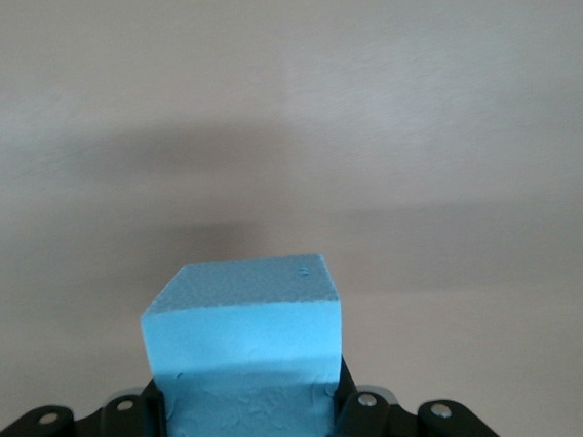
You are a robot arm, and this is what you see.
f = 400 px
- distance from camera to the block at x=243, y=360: 0.118 meters
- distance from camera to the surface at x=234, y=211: 0.278 meters
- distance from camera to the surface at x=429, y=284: 0.292 meters
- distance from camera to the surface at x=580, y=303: 0.295 meters
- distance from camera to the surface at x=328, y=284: 0.135 meters
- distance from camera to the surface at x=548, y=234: 0.283 meters
